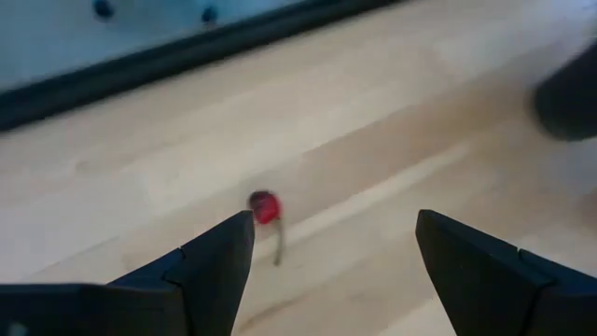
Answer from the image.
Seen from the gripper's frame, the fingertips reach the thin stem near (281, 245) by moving twenty-five millimetres to the left, seventy-one millimetres down and ninety-three millimetres forward.
